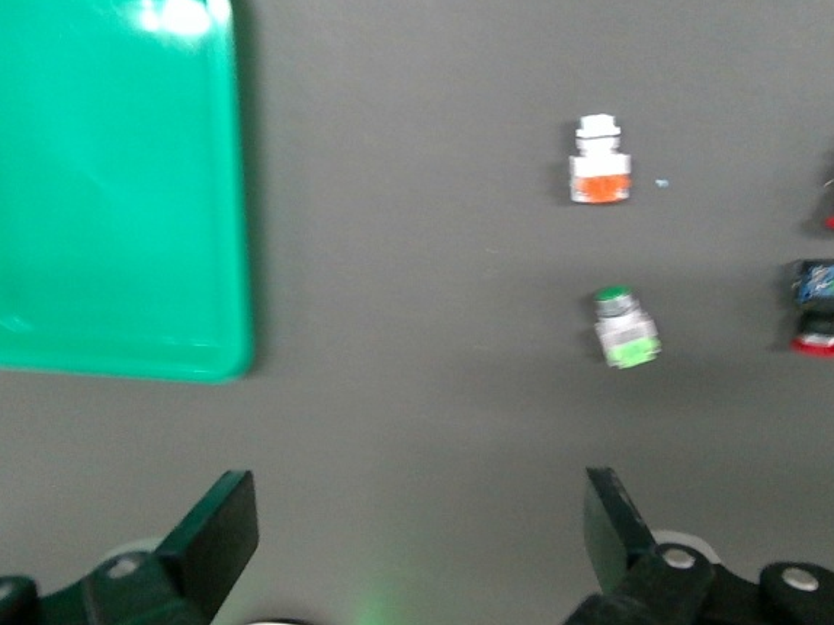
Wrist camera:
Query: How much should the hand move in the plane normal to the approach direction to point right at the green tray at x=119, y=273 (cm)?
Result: Shift 28.5 centimetres to the left and 5.1 centimetres up.
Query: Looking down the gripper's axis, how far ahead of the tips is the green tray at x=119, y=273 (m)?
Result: 0.329 metres ahead.
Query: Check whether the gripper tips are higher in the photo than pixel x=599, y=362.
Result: No.
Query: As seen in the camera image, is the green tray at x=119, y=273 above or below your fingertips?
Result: The green tray at x=119, y=273 appears above the fingertips in the camera image.
